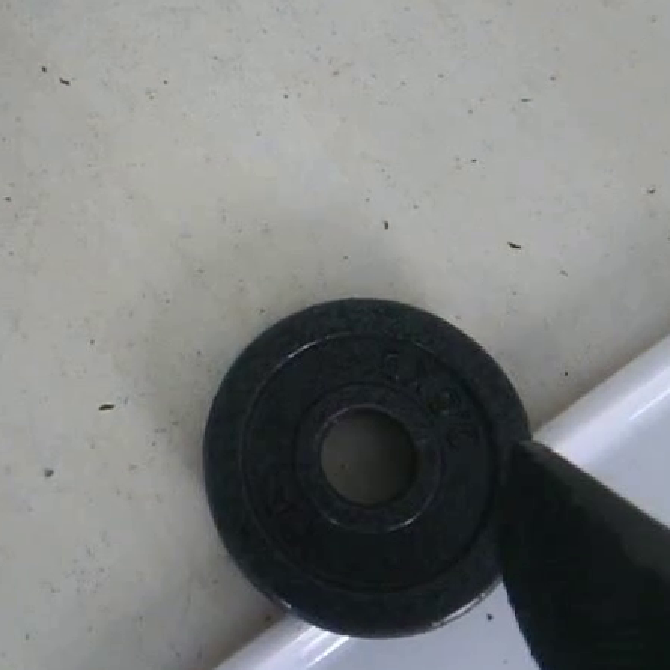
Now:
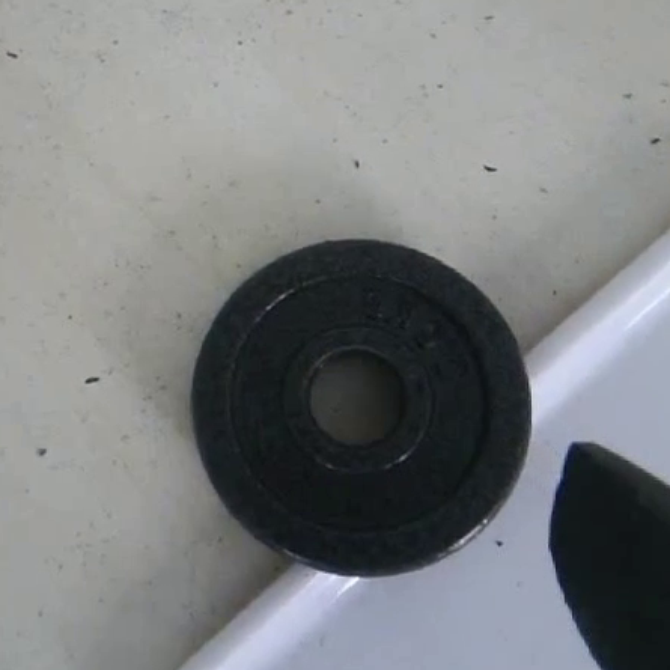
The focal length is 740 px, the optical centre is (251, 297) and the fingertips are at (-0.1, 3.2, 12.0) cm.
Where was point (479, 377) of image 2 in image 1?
[489, 450]
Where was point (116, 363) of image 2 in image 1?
[132, 393]
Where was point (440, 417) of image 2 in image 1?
[447, 486]
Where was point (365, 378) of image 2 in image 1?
[377, 438]
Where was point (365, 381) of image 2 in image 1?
[376, 441]
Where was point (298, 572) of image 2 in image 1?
[291, 625]
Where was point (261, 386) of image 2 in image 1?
[274, 433]
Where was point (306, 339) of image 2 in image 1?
[323, 392]
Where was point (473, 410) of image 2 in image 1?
[481, 482]
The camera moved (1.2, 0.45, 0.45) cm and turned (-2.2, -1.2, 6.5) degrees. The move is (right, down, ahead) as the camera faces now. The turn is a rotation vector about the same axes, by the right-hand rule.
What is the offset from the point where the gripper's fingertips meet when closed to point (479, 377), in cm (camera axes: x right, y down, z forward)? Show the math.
In image 1: (489, 450)
Lens distortion: small
Without the rotation = (489, 450) rotated by (2.2, 1.2, -6.5) degrees = (519, 393)
Shift in x = 519 − 479 = 40 px
Pixels from centre = 519 − 251 = 268 px
Depth = (focal length × move right − pixels from centre × move ahead) ÷ shift = (740 × 1.2 − 268 × 0.45) ÷ 40 = (888 − 120.6) ÷ 40 = 767.4 ÷ 40 = 19.2 cm
Right of the camera = (x − centre x) × depth ÷ focal length = (479 − 251) × 19.2 ÷ 740 = 5.9 cm
Down from the camera = (y − centre y) × depth ÷ focal length = (377 − 297) × 19.2 ÷ 740 = 2.1 cm
From the fingertips = (right, down, depth) − fingertips = (5.9, 2.1, 19.2) − (-0.1, 3.2, 12.0) = (6.0, -1.1, 7.2) cm
If I closed now, would that point be between the fingertips? no
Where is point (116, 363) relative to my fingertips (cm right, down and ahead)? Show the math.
In image 1: (132, 393)
Lens distortion: small
Without the rotation = (132, 393) rotated by (2.2, 1.2, -6.5) degrees = (158, 376)
Shift in x = 158 − 116 = 42 px
Pixels from centre = 158 − 251 = -93 px
Depth = (focal length × move right − pixels from centre × move ahead) ÷ shift = (740 × 1.2 − (-93) × 0.45) ÷ 42 = (888 − (-41.85)) ÷ 42 = 929.85 ÷ 42 = 22.1 cm
Right of the camera = (x − centre x) × depth ÷ focal length = (116 − 251) × 22.1 ÷ 740 = -4.0 cm
Down from the camera = (y − centre y) × depth ÷ focal length = (363 − 297) × 22.1 ÷ 740 = 2.0 cm
From the fingertips = (right, down, depth) − fingertips = (-4.0, 2.0, 22.1) − (-0.1, 3.2, 12.0) = (-3.9, -1.2, 10.1) cm
If I closed now, would that point be between the fingertips? no
